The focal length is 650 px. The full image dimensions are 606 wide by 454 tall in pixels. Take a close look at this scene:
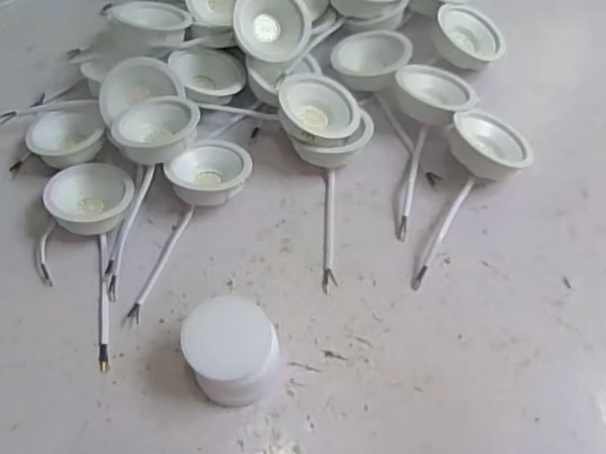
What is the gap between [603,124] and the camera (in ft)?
2.02

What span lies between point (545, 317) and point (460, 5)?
30.4cm

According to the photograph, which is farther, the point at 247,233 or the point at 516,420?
the point at 247,233

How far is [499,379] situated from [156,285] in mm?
262

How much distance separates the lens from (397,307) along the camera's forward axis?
1.684 ft

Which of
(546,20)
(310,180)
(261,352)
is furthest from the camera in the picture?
(546,20)

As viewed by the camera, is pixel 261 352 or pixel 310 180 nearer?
pixel 261 352

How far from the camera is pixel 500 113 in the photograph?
609 millimetres

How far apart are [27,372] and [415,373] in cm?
28.6

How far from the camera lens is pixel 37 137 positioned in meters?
0.55

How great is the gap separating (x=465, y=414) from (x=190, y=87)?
0.34 metres

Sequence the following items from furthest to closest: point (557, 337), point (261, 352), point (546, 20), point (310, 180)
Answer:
point (546, 20)
point (310, 180)
point (557, 337)
point (261, 352)

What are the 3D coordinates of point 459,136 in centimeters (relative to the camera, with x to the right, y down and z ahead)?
(12.5, -7.5, 54.9)

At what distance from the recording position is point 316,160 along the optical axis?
0.56 metres

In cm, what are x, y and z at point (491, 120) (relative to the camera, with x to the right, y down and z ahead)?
(15.9, -9.2, 57.9)

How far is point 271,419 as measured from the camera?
46.7 centimetres

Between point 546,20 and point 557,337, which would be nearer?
point 557,337

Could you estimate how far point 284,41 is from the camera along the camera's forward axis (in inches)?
23.09

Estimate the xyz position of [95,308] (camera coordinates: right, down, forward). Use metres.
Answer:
(-0.162, 0.063, 0.498)

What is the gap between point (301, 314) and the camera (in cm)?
50.8

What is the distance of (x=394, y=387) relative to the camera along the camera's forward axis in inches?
18.98

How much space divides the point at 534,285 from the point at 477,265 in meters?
0.04

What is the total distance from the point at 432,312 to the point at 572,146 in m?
0.21
